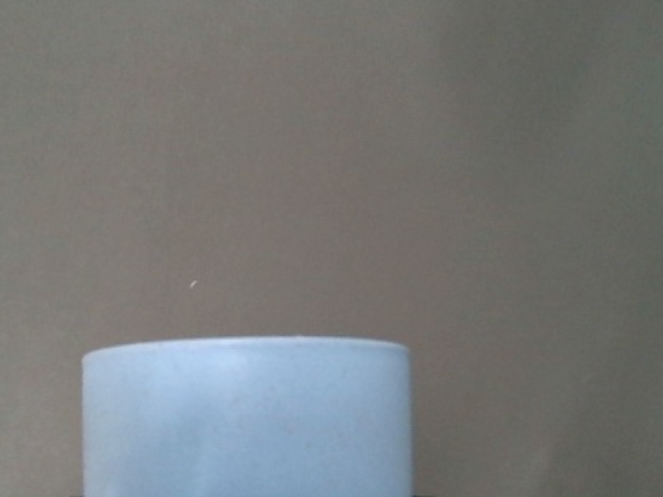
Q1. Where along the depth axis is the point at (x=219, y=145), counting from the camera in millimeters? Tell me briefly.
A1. The camera sees the point at (x=219, y=145) at a depth of 503mm.

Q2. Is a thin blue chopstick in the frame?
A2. No

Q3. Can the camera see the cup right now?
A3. Yes

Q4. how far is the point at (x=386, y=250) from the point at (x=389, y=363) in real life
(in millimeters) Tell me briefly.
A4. distance from the point at (x=389, y=363) to the point at (x=386, y=250) is roughly 411mm

